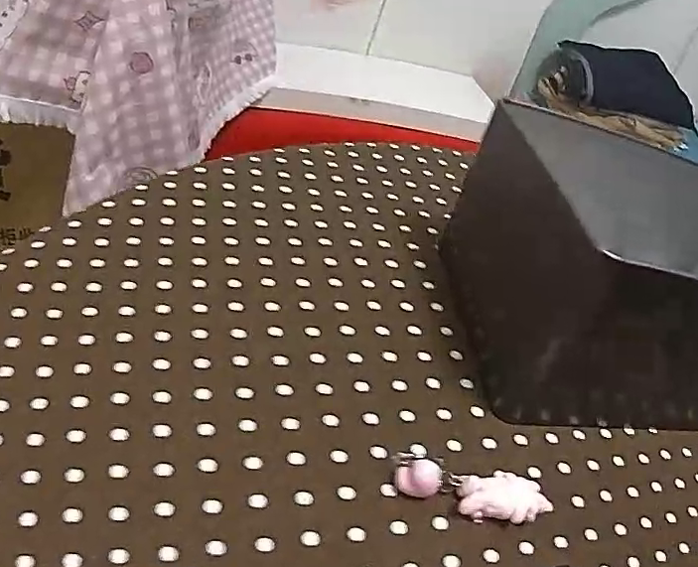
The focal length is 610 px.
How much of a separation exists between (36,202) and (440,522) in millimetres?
756

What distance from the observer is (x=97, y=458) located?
0.476ft

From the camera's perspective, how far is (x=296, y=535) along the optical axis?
14.1 cm

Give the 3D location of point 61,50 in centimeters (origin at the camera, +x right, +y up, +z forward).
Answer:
(-29.7, 25.9, 56.5)

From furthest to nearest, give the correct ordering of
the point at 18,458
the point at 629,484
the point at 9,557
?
1. the point at 629,484
2. the point at 18,458
3. the point at 9,557

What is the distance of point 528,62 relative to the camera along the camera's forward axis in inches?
56.95

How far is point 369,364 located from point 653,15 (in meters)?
1.591

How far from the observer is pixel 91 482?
14.0cm

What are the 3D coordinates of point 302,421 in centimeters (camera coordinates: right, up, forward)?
(-1.3, -3.8, 16.9)

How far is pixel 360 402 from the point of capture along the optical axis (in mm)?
179

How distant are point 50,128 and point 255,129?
0.485m

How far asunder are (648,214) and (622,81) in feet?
3.846

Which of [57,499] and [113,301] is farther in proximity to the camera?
[113,301]

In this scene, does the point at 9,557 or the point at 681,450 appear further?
the point at 681,450

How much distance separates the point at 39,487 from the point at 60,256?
9.1 cm

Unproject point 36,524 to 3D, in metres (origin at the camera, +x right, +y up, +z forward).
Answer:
(-0.077, -0.054, 0.127)

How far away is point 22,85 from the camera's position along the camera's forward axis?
0.566m

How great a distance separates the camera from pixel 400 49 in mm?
1433

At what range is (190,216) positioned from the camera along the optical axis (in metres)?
0.231

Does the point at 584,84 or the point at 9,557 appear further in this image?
the point at 584,84

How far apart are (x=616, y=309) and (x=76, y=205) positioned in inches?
23.79

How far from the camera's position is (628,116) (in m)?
1.256

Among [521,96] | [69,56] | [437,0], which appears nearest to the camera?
[69,56]
